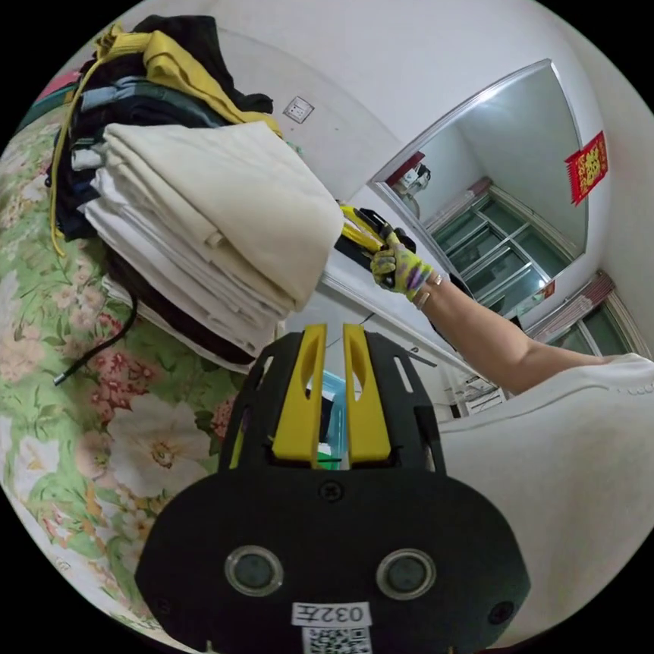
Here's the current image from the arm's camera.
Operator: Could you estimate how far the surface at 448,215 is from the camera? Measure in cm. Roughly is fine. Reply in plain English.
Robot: The surface at 448,215 lies at roughly 339 centimeters from the camera.
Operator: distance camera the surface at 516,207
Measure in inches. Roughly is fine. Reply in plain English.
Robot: The surface at 516,207 is at a depth of 91 inches.
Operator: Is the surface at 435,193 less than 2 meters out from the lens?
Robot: no
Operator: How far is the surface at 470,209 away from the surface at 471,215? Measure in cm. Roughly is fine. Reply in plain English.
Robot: The distance from the surface at 470,209 to the surface at 471,215 is 14 centimeters.
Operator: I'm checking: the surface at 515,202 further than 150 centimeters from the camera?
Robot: yes
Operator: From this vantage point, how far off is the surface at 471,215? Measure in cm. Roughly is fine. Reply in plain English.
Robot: From the lens, the surface at 471,215 is about 330 centimeters away.
